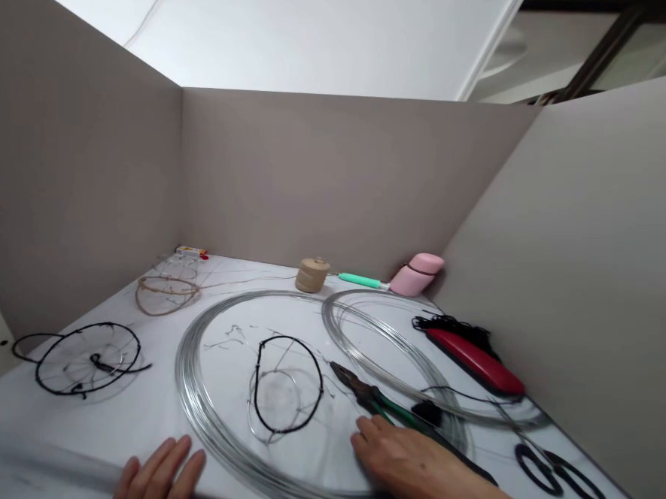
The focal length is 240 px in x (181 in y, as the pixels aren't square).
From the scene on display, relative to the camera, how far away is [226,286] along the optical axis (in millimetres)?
582

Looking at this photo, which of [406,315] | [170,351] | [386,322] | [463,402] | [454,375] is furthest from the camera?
[406,315]

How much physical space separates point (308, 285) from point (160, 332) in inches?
15.37

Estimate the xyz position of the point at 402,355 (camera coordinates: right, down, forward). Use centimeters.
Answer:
(11.9, 26.9, 53.9)

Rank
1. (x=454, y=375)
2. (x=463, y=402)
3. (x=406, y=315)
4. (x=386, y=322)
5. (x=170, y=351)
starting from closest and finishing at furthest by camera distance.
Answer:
(x=170, y=351)
(x=463, y=402)
(x=454, y=375)
(x=386, y=322)
(x=406, y=315)

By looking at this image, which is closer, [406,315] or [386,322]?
[386,322]

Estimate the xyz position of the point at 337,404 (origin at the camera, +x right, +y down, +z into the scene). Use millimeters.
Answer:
(3, 301, 378)

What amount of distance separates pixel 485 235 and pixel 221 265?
68.4 centimetres

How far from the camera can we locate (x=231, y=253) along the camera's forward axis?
92.0cm

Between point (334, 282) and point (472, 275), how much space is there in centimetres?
31.4

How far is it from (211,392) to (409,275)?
62.8 centimetres

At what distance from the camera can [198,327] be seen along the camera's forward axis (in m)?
0.411

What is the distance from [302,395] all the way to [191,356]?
0.188 meters

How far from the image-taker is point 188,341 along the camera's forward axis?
0.371 metres

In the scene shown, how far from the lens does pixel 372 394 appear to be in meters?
0.402

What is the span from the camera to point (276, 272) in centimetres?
74.6

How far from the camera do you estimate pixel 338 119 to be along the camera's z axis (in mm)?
1567

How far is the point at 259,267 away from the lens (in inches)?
29.36

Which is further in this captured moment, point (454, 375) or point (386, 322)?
point (386, 322)

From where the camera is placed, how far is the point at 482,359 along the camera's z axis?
577 millimetres

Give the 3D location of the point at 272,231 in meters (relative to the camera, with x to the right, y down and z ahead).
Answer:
(-0.290, -0.117, 1.166)

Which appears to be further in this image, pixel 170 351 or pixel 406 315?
pixel 406 315

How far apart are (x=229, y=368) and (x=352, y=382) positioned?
0.195 meters
